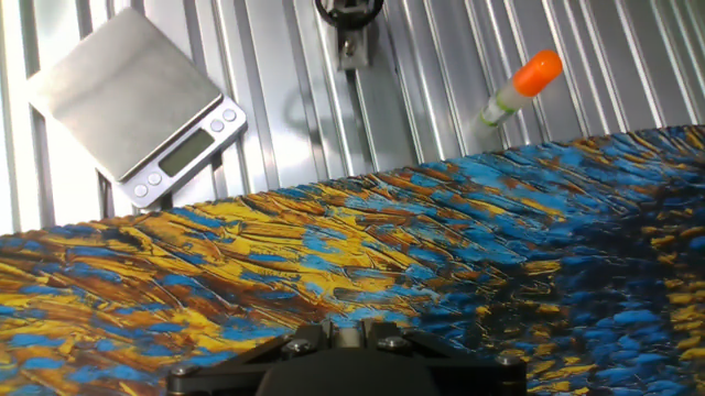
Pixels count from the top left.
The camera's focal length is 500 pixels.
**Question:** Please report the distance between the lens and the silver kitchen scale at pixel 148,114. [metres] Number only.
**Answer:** 0.362

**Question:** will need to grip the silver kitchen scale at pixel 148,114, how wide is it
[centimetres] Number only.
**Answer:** 12.4

